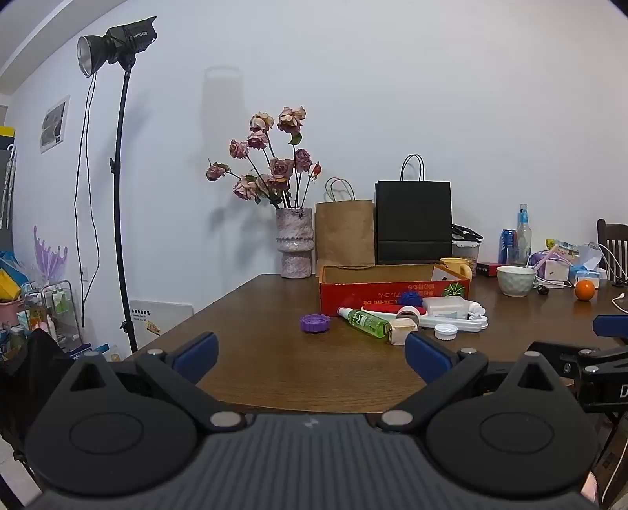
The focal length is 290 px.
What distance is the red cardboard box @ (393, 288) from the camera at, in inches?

around 22.9 inches

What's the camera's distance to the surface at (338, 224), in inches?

around 39.7 inches

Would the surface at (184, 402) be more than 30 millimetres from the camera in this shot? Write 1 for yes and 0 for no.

1

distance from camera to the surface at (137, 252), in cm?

around 124.1 centimetres

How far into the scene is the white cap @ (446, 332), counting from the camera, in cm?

around 44.5 centimetres

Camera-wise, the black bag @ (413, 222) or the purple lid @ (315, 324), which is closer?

the purple lid

